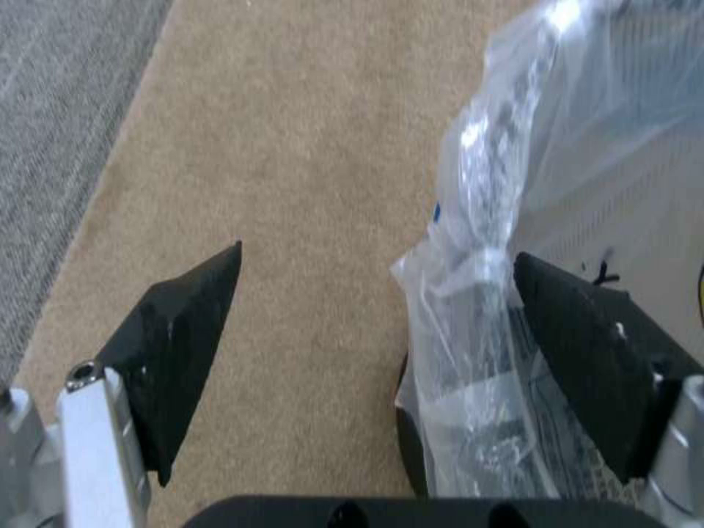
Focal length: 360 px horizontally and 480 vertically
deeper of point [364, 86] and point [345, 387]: point [364, 86]
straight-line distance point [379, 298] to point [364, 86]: 0.21 m
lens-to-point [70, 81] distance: 0.44 m
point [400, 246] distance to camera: 0.40 m
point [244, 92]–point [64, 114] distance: 0.22 m
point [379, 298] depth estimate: 0.38 m
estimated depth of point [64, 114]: 0.43 m
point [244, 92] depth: 0.44 m
